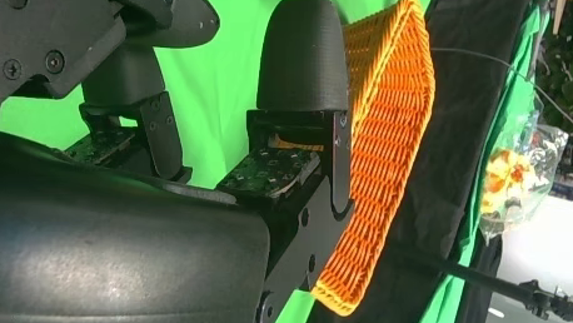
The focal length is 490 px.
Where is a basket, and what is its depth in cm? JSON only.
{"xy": [385, 51], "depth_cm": 42.1}
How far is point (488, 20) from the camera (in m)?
1.115
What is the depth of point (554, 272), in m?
1.743
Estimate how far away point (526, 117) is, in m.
1.059
